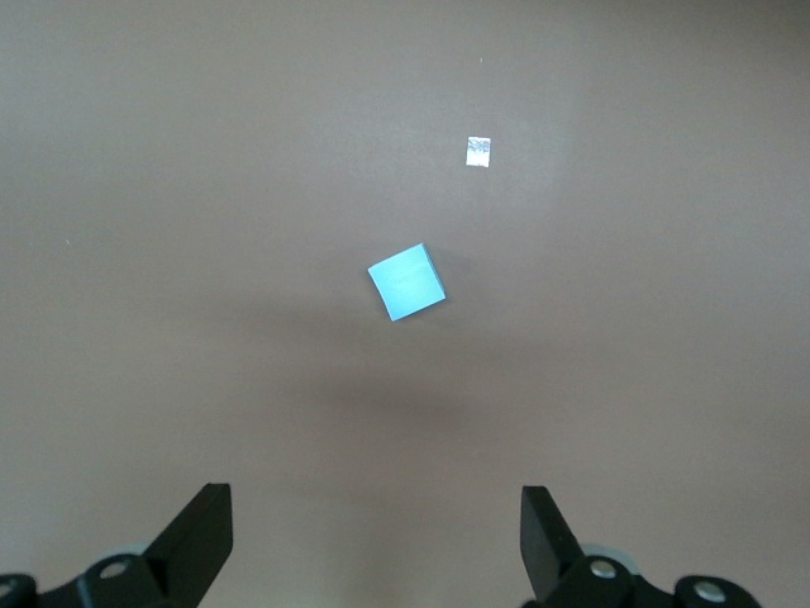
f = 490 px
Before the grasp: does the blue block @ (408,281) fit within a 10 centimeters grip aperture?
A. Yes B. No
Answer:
A
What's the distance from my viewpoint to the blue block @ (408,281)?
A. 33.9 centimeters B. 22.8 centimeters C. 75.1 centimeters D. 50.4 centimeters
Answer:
D
